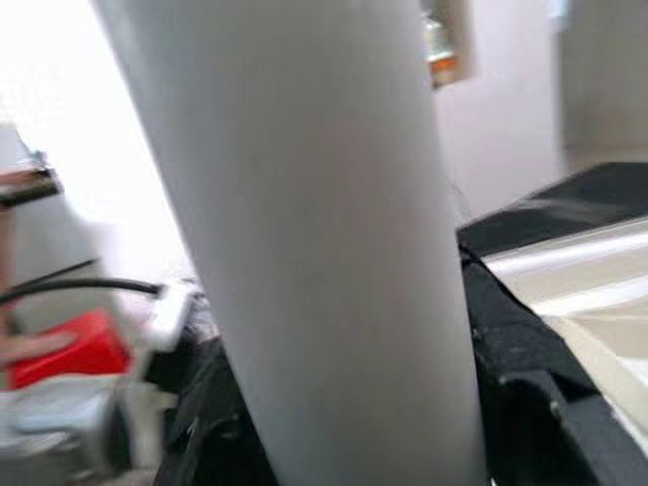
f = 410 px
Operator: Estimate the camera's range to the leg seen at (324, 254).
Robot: In camera coordinates, the leg seen at (324, 254) has a depth of 5.2 centimetres.
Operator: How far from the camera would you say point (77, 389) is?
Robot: The depth of point (77, 389) is 22.7 centimetres.
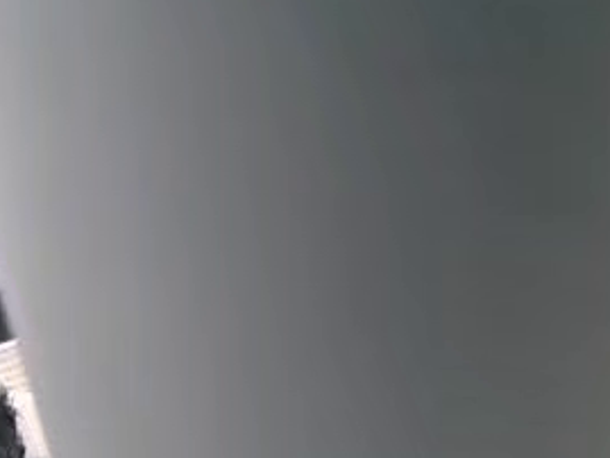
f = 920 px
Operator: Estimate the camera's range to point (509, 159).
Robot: In camera coordinates, point (509, 159) has a depth of 4.4 centimetres.
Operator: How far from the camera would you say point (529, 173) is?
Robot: The depth of point (529, 173) is 4.5 centimetres.
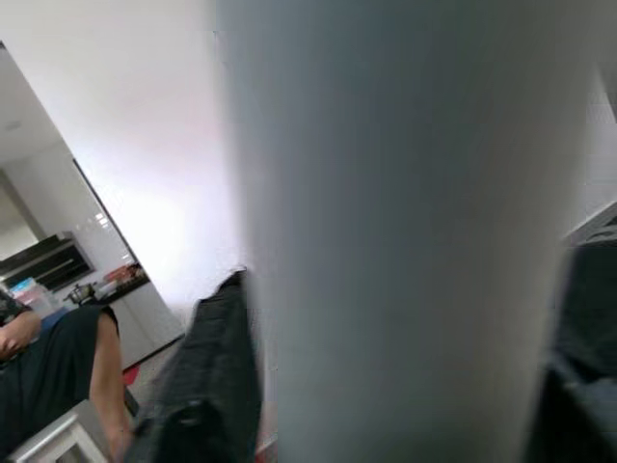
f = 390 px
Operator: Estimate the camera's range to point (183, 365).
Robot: In camera coordinates, point (183, 365) has a depth of 6.4 centimetres.
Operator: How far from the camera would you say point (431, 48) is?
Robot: The depth of point (431, 48) is 4.6 centimetres.
